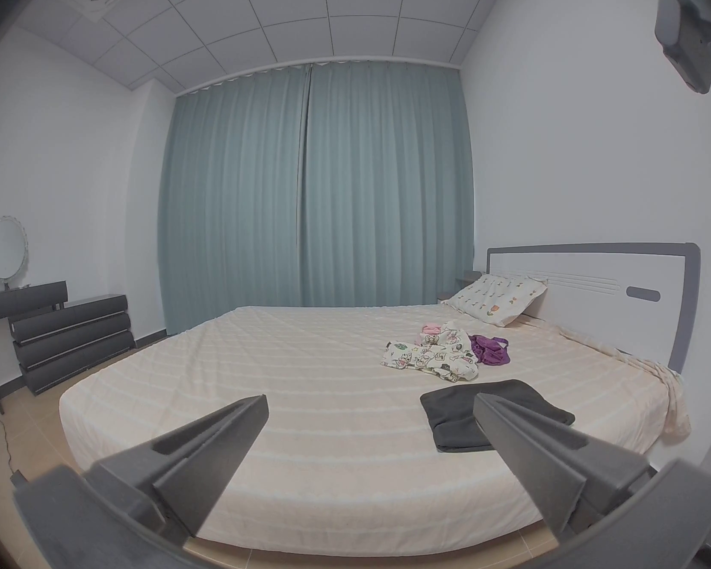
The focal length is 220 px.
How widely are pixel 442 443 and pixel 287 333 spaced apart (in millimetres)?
897

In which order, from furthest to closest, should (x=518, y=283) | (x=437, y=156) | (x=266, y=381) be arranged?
1. (x=437, y=156)
2. (x=518, y=283)
3. (x=266, y=381)

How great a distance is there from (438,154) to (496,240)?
1012 millimetres

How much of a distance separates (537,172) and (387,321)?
132.2 cm

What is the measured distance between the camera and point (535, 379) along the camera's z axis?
52.9 cm

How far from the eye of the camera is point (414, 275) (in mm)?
1990

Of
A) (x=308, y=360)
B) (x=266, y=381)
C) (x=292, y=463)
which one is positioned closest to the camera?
(x=292, y=463)

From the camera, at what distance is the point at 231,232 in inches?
77.60

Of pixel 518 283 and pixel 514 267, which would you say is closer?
pixel 518 283

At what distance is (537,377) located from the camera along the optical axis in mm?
539

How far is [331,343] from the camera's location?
940mm

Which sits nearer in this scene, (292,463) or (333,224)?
(292,463)

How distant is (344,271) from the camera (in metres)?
1.995

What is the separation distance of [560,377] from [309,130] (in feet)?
8.170

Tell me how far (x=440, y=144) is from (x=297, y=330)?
2.079 m

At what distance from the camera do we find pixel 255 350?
0.858 meters

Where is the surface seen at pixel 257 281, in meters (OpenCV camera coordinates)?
(-0.926, -0.036, 2.015)

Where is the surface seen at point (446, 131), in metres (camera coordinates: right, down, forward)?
(0.874, -1.525, 1.832)

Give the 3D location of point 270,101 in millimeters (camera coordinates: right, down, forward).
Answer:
(-887, -1864, 1819)

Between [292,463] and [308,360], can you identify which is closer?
[292,463]

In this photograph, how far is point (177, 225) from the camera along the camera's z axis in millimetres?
1969

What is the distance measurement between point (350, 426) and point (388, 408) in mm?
113

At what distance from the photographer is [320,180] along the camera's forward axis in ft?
6.279
